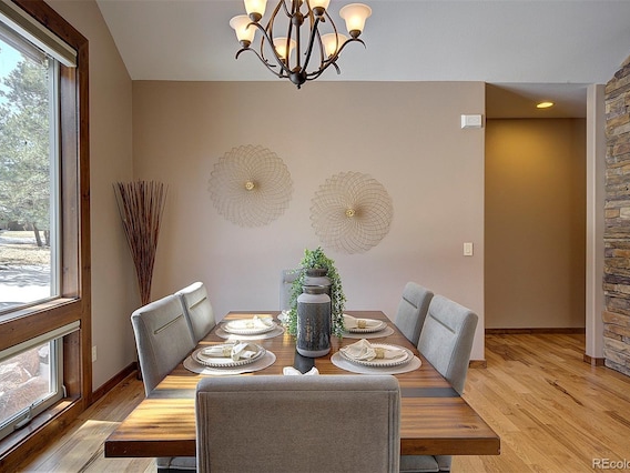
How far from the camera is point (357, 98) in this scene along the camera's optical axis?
3.32 metres

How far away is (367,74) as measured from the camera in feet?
10.7

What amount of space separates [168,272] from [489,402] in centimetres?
275

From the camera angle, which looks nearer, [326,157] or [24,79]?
[24,79]

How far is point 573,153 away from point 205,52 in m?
4.12

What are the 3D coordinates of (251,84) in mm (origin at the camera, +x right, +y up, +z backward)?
(-564, 1335, -3295)

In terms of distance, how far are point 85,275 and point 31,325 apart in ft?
1.87

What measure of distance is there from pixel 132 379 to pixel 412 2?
366 centimetres

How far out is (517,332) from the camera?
14.4 feet

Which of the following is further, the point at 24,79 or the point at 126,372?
the point at 126,372

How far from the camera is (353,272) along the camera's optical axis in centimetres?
335

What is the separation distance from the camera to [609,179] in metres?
3.28

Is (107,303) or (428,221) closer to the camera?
(107,303)

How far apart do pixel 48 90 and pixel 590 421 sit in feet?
13.2

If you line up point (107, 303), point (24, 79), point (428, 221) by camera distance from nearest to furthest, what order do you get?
1. point (24, 79)
2. point (107, 303)
3. point (428, 221)

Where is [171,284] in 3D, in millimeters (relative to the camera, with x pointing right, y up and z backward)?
(-1280, -430, -3315)

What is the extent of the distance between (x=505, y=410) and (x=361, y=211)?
1.82 m

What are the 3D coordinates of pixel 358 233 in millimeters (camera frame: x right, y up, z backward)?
(388, 24, -3334)

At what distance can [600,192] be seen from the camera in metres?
3.34

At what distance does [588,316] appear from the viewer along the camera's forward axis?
136 inches

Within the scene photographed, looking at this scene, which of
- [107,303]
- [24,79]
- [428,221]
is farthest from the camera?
[428,221]

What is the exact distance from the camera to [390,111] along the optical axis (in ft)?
10.9

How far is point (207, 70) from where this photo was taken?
10.5 feet
